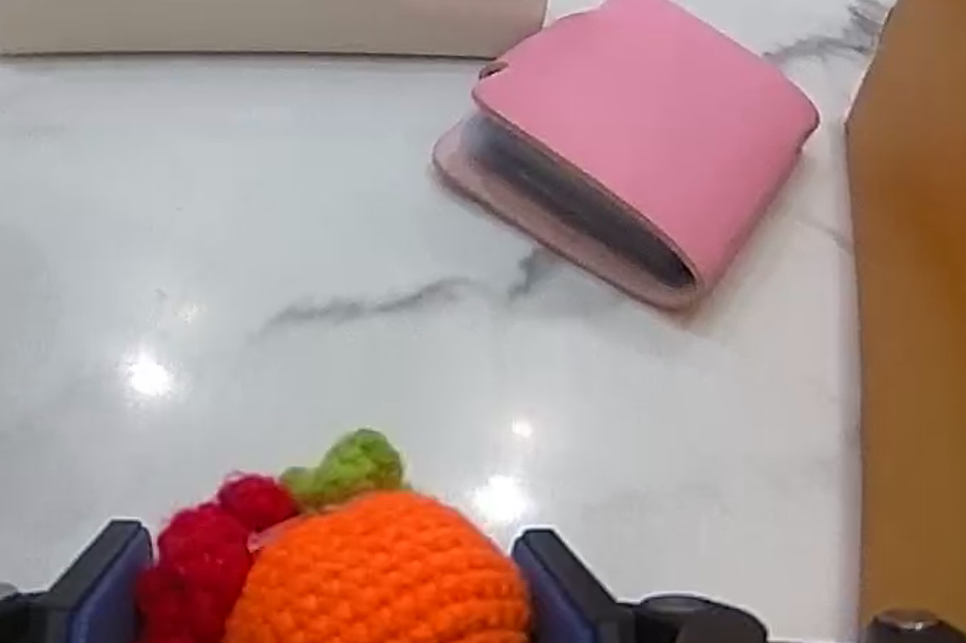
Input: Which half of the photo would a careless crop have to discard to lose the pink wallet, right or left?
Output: right
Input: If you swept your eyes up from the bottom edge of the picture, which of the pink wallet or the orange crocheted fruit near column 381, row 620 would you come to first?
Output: the orange crocheted fruit
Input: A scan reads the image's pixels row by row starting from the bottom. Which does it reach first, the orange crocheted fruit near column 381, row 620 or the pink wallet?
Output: the orange crocheted fruit
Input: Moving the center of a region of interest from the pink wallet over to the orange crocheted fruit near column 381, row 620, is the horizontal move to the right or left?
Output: left
